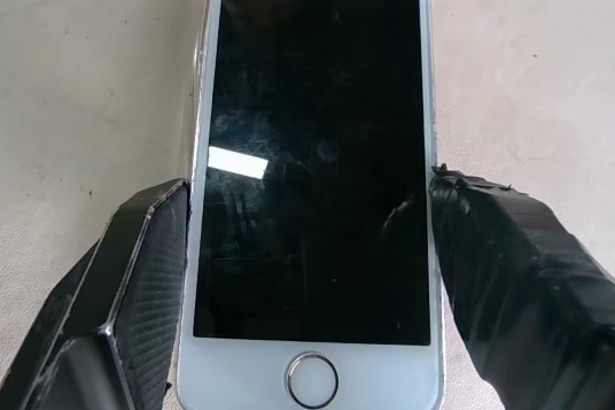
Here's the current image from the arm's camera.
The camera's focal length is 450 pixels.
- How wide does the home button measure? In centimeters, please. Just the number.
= 1.1
